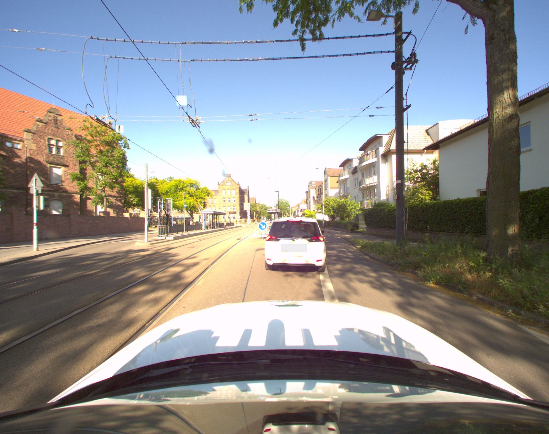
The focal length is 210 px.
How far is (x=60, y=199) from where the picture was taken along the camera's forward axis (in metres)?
32.2

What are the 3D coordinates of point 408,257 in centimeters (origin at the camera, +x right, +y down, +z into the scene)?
(409, 121, 637)

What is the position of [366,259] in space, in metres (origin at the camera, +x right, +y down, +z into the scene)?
(3.66, 1.67, 8.30)

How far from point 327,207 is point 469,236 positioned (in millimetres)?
29161

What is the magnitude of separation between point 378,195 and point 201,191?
47739 millimetres

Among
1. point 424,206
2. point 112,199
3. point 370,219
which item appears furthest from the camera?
point 112,199

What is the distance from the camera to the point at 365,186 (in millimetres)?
26989

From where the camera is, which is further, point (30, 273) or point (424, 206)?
point (424, 206)

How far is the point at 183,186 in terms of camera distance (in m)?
54.6

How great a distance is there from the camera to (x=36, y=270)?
24.7 feet

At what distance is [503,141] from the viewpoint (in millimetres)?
4329

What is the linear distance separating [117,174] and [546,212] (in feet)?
135

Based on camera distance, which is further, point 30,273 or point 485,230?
point 30,273

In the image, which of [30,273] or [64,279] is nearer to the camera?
[64,279]

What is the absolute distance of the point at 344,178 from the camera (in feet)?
118

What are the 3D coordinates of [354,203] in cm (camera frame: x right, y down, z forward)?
(1065, -178, 2790)

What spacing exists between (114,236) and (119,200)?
20.1m

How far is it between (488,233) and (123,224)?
34904mm

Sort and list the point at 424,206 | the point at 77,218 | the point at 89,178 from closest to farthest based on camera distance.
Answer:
the point at 424,206 → the point at 77,218 → the point at 89,178

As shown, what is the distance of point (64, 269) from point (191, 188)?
55581 millimetres

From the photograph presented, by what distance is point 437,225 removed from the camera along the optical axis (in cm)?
1044

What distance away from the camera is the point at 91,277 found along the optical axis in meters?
6.29

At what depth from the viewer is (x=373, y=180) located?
84.0ft
